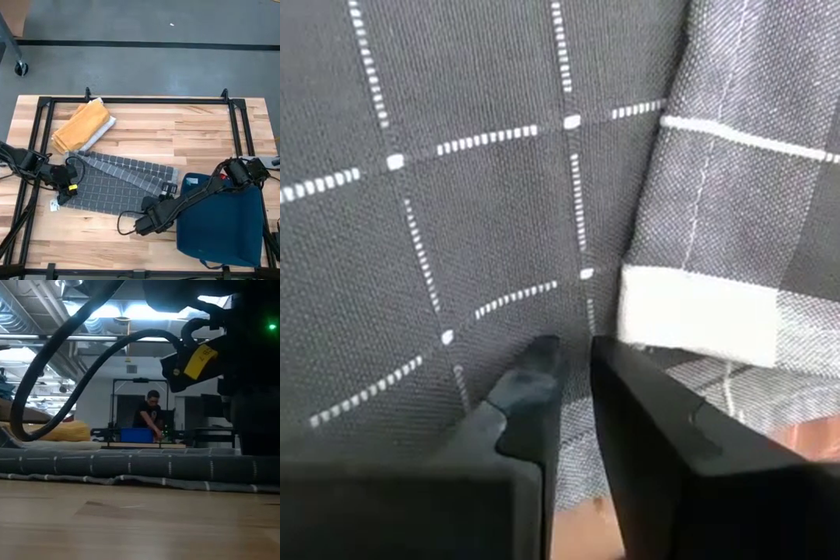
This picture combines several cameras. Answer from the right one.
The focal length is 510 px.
**what depth is the point at (645, 402) at
Use centimeters.**
7.6

**Can you tell how far the point at (797, 137) is from the camera? Use centimeters.**
11.6

**Based on this photo, what's the distance between the white hem @ (702, 311) and the point at (409, 476)? Use centimeters.**
9.5

